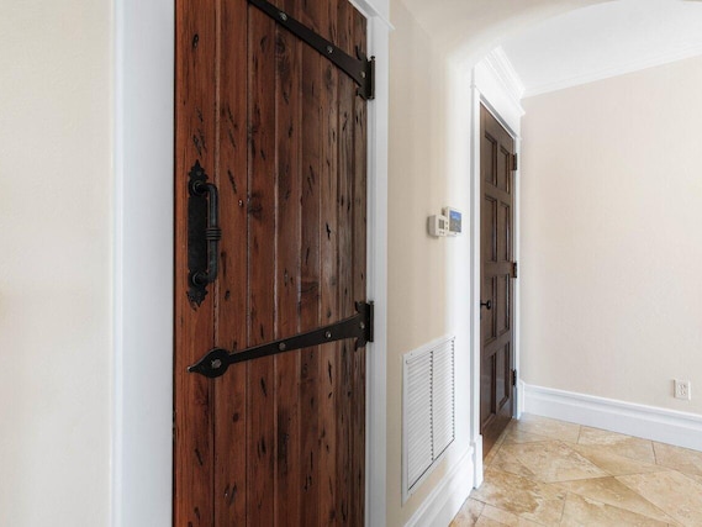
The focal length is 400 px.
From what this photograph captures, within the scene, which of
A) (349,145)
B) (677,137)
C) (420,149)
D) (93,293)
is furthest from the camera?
(677,137)

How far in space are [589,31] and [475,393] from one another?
7.66 feet

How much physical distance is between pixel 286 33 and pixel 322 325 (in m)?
0.80

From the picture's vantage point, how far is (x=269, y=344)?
98cm

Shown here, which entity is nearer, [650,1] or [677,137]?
[650,1]

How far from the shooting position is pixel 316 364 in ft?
3.83

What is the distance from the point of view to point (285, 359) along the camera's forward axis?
41.0 inches

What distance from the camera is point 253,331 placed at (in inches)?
37.0

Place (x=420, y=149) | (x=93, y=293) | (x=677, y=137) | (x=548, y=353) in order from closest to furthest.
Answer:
(x=93, y=293) → (x=420, y=149) → (x=677, y=137) → (x=548, y=353)

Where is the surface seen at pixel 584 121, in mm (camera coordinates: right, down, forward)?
(1811, -1102, 3104)

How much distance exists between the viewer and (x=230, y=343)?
0.88 meters

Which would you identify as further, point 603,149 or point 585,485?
point 603,149

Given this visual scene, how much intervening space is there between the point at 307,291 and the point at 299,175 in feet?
1.06

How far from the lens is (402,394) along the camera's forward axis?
1.67 m

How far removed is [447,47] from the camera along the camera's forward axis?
6.55ft

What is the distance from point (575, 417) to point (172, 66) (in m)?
3.59

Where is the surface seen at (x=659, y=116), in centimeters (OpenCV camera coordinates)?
(217, -103, 282)

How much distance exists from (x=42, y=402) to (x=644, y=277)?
3461mm

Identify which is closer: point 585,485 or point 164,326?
point 164,326

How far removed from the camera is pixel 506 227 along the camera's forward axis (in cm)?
314

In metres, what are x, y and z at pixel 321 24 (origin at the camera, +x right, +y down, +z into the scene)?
(-0.09, -0.70, 1.17)

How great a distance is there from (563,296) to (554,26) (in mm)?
1945

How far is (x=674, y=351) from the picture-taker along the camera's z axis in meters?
2.80
